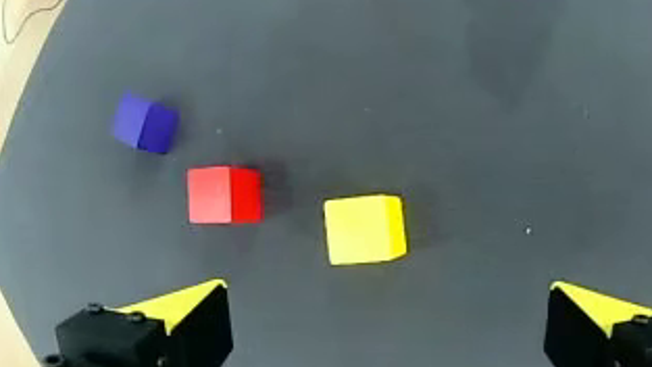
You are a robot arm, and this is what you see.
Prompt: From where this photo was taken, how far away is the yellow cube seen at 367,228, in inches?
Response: Looks like 7.6 inches.

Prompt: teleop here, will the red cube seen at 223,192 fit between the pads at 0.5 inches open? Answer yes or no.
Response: no

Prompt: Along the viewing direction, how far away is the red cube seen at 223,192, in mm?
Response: That's 218 millimetres.

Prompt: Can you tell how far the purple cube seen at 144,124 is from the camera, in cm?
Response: The depth is 24.5 centimetres.

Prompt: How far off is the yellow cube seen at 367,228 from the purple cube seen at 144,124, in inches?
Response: That's roughly 6.2 inches.

